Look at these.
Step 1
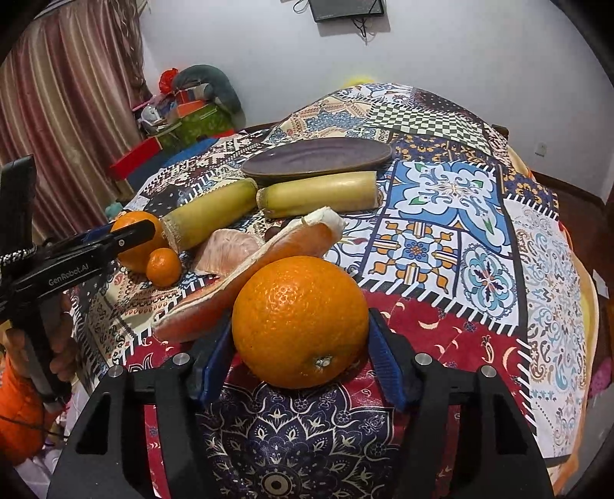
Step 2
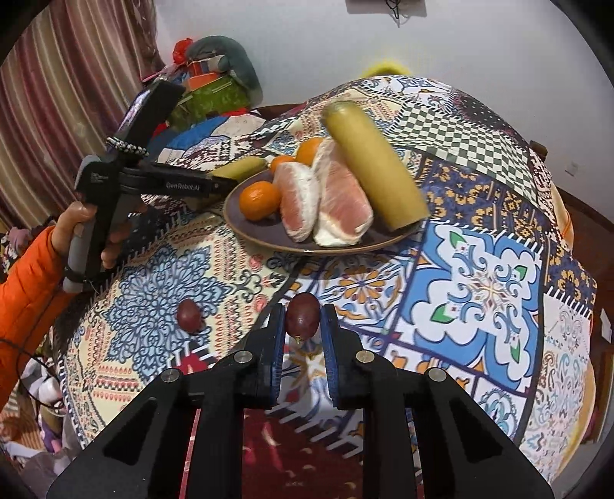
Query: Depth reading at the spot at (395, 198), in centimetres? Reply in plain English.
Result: The depth of the spot at (395, 198) is 15.2 centimetres.
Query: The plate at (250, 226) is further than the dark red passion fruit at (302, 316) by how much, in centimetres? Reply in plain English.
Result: With the dark red passion fruit at (302, 316) set to zero depth, the plate at (250, 226) sits at 8.8 centimetres.
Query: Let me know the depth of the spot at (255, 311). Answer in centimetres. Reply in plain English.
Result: From where the picture was taken, the spot at (255, 311) is about 16.9 centimetres away.
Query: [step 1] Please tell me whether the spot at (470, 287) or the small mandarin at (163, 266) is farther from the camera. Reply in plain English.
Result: Of the pair the spot at (470, 287) and the small mandarin at (163, 266), the one farther out is the small mandarin at (163, 266).
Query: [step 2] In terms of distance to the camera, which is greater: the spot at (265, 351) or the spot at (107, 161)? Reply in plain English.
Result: When the spot at (265, 351) and the spot at (107, 161) are compared by camera distance, the farther is the spot at (107, 161).
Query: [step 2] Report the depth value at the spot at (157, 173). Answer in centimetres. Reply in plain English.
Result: The spot at (157, 173) sits 15.4 centimetres from the camera.
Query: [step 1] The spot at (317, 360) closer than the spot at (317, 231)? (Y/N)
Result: Y
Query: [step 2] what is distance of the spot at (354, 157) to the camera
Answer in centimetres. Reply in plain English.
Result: The image puts the spot at (354, 157) at a depth of 16.1 centimetres.
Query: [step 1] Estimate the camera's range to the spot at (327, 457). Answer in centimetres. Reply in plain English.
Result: The distance from the camera to the spot at (327, 457) is 7.2 centimetres.
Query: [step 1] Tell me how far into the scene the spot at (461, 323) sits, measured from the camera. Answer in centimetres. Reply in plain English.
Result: Along the camera's viewing axis, the spot at (461, 323) is 11.5 centimetres out.
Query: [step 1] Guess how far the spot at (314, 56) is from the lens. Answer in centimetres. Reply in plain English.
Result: The spot at (314, 56) sits 105.8 centimetres from the camera.
